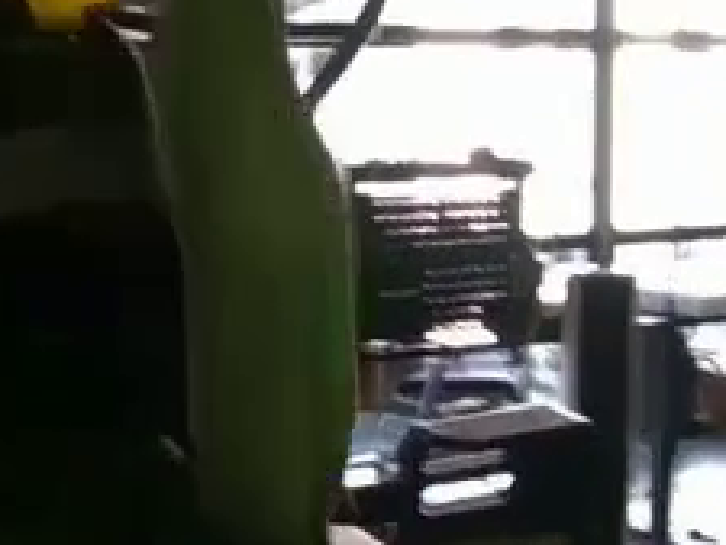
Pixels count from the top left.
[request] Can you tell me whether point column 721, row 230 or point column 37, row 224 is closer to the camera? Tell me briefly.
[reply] Closer: point column 37, row 224
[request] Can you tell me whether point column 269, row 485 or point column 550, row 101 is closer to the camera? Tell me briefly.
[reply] Closer: point column 269, row 485
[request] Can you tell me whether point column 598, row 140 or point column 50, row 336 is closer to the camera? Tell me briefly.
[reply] Closer: point column 50, row 336
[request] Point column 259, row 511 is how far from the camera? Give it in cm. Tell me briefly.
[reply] About 10.2 centimeters from the camera.
